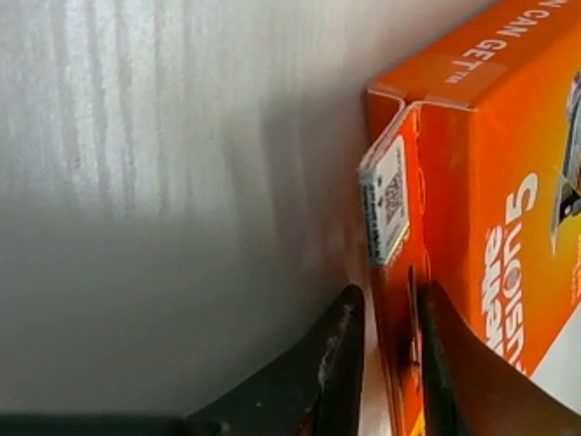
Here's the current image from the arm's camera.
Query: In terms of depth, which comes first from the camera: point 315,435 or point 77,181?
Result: point 315,435
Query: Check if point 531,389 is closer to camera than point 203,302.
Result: Yes.
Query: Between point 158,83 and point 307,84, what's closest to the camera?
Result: point 158,83
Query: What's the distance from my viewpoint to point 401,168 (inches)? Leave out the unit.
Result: 5
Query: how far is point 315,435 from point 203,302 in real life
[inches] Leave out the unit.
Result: 2
